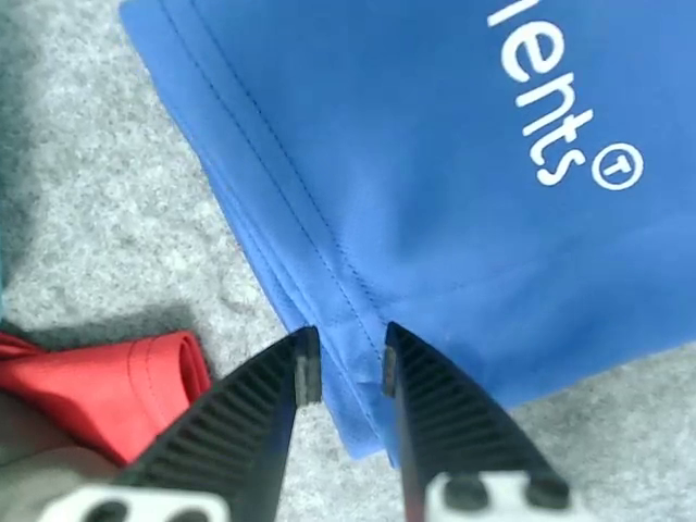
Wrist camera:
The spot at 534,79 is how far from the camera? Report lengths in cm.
13.1cm

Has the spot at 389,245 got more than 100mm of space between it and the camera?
Yes

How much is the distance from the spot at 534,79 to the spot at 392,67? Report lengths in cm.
3.9cm

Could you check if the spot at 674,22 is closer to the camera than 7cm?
No

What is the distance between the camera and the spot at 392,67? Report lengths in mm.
125mm

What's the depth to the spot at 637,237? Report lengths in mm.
149mm

